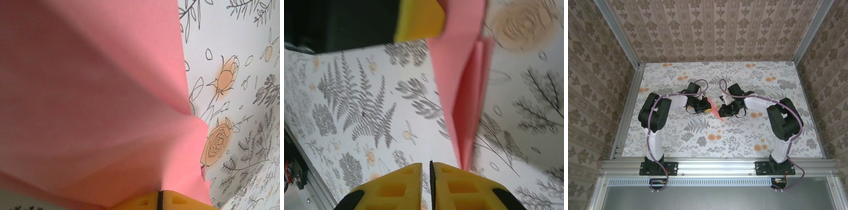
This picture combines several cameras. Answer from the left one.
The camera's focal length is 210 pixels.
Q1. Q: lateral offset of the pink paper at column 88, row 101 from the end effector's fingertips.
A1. 1.9 centimeters to the left.

